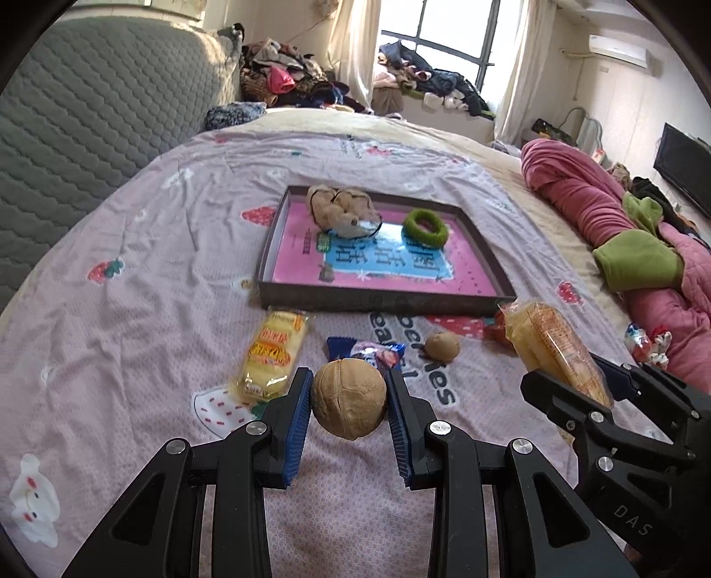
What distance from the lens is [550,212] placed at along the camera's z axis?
0.687 m

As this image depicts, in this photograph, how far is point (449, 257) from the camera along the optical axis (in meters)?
0.383

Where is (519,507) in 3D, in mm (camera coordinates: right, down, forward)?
(43, 52, 46)

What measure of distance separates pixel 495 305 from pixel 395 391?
0.828 feet

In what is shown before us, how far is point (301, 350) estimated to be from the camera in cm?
24.7

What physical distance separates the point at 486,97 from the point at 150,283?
3702mm

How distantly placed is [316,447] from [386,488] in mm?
60

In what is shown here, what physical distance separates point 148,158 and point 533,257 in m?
1.035

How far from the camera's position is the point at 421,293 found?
0.921 ft

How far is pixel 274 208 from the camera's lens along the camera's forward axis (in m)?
0.410

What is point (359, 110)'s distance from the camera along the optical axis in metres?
1.776

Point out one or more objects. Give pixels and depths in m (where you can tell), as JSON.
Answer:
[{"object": "dark-rimmed tray", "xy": [381, 303], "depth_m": 0.287}, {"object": "walnut", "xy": [349, 399], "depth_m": 0.101}, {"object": "yellow snack pack", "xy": [273, 351], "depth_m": 0.211}, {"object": "green ring", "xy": [424, 226]}, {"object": "beige scrunchie", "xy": [339, 208], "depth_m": 0.345}]

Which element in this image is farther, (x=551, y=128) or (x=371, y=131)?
(x=551, y=128)

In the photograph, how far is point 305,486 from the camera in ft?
0.519

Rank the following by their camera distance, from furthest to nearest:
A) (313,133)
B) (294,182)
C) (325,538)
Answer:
(313,133)
(294,182)
(325,538)

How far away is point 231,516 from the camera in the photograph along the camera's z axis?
0.143 ft

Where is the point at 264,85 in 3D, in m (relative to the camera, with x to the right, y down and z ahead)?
(-0.526, -1.324, 1.203)

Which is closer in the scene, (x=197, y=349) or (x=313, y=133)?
(x=197, y=349)
